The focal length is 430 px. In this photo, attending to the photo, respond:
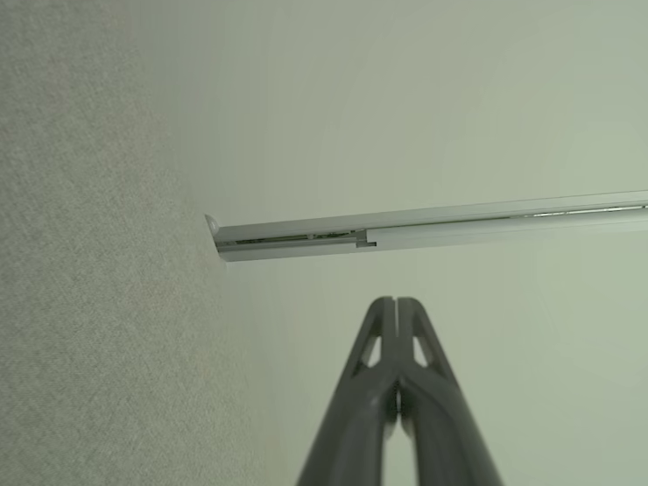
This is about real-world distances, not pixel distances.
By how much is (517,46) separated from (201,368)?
1.923 ft

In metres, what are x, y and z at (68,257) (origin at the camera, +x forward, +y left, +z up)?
(0.226, 0.119, -0.007)

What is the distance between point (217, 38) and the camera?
642 millimetres

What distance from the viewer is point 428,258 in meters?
0.739

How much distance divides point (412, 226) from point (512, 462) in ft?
2.165

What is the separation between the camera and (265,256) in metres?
0.778

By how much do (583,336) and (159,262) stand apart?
0.795m

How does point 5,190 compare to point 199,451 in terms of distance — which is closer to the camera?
point 5,190

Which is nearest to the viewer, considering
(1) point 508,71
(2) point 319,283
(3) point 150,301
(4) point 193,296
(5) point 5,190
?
(5) point 5,190

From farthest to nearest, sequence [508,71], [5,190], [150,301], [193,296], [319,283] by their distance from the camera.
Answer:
[319,283]
[508,71]
[193,296]
[150,301]
[5,190]

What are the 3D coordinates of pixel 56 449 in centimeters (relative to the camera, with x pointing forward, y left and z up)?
(19.5, 11.3, -8.8)

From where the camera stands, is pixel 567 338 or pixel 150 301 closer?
pixel 150 301

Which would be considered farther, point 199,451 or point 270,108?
point 270,108

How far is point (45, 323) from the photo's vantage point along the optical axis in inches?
8.03

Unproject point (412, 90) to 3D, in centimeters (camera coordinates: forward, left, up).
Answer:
(64.0, -13.0, 22.5)

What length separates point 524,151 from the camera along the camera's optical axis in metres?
0.654

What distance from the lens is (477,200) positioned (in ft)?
2.278

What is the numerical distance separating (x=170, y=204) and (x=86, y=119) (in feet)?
0.313

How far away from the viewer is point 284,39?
63.2cm

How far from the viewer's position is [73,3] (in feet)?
0.887

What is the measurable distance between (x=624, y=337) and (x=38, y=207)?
3.079 feet

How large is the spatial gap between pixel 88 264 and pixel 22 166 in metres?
0.054

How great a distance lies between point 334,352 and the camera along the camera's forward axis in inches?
32.79
